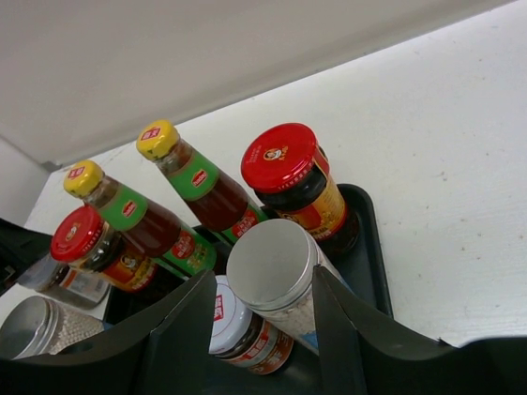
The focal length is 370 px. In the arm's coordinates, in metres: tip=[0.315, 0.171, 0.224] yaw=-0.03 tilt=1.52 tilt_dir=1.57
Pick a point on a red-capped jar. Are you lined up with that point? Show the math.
Red-capped jar: pixel (84, 243)
Going straight down, the gripper lands at: (386, 387)
Error right in the picture ≈ -0.232 m
Error up in the picture ≈ 0.128 m
Picture right, in the arm's axes = (cos(yaw), sin(yaw)) = (cos(-0.03), sin(-0.03)) = (1.000, -0.030)
Picture up, in the arm's axes = (-sin(yaw), cos(yaw)) = (0.030, 1.000)
Move = error right × picture right + error up × picture up = -0.232 × (1.000, -0.030) + 0.128 × (0.030, 1.000) = (-0.228, 0.135) m
Target = tip + move = (0.315, 0.171) + (-0.228, 0.135) = (0.087, 0.306) m
Length of the move = √((-0.228)² + 0.135²) = 0.265 m
Lined up (within 0.02 m)? 0.265 ≥ 0.02, so no
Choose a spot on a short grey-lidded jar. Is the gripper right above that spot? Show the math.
Short grey-lidded jar: pixel (39, 327)
Going straight down, the gripper lands at: (386, 387)
Error right in the picture ≈ -0.228 m
Error up in the picture ≈ 0.037 m
Picture right, in the arm's axes = (cos(yaw), sin(yaw)) = (cos(-0.03), sin(-0.03)) = (1.000, -0.030)
Picture up, in the arm's axes = (-sin(yaw), cos(yaw)) = (0.030, 1.000)
Move = error right × picture right + error up × picture up = -0.228 × (1.000, -0.030) + 0.037 × (0.030, 1.000) = (-0.227, 0.044) m
Target = tip + move = (0.315, 0.171) + (-0.227, 0.044) = (0.088, 0.215) m
Length of the move = √((-0.227)² + 0.044²) = 0.231 m
Lined up (within 0.02 m)? 0.231 ≥ 0.02, so no
